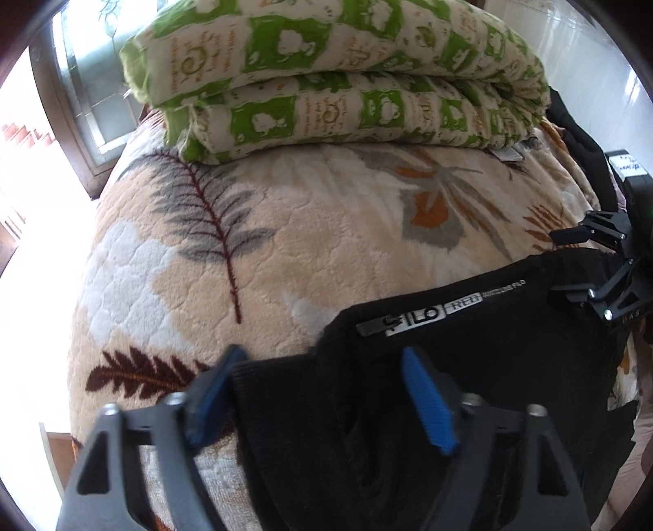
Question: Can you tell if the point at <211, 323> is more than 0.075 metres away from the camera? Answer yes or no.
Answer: Yes

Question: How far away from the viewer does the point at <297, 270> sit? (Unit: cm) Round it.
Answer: 13

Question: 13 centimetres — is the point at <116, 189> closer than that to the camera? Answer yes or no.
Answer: No

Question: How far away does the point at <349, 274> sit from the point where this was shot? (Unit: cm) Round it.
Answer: 14

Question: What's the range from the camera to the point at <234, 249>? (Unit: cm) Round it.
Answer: 14

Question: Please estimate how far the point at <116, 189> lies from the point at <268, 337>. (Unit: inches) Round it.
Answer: 9

